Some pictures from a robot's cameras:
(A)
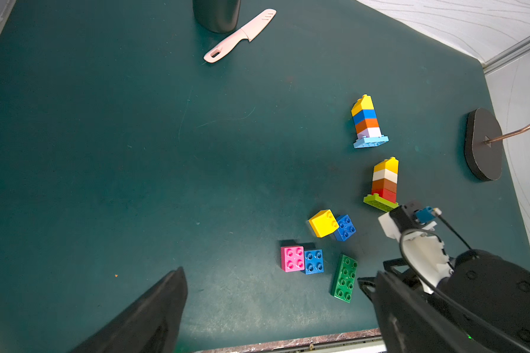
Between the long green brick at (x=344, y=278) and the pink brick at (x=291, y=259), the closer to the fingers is the pink brick.
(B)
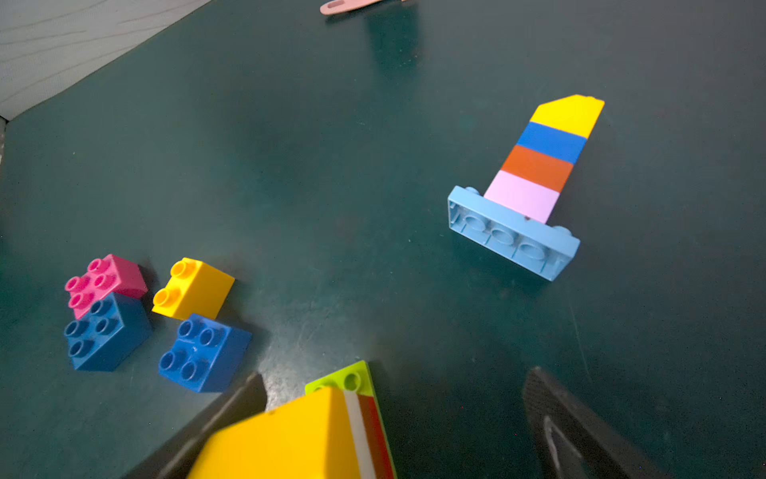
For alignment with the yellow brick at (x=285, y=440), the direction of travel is left.
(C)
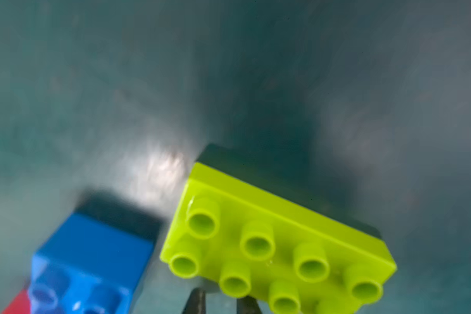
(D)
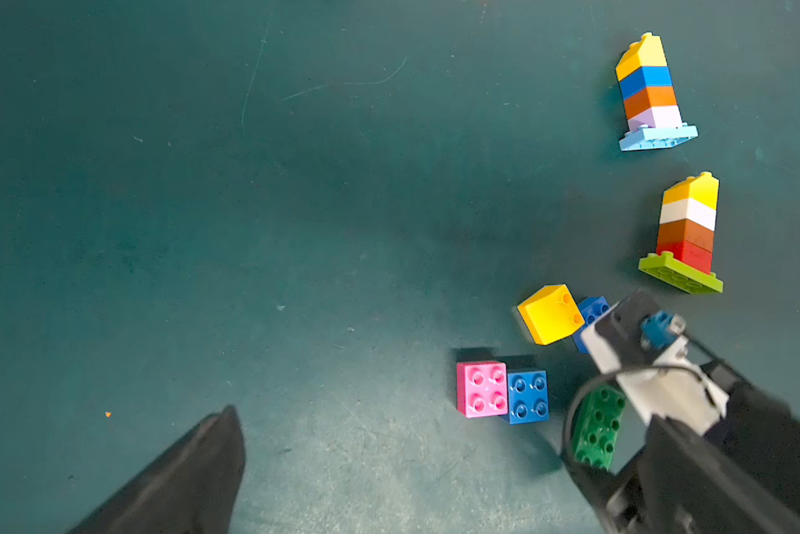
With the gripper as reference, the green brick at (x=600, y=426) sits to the right.
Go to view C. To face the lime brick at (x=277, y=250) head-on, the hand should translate 0.018 m to the right and 0.034 m up.
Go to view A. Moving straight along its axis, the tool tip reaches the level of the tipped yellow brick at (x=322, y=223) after 0.187 m.
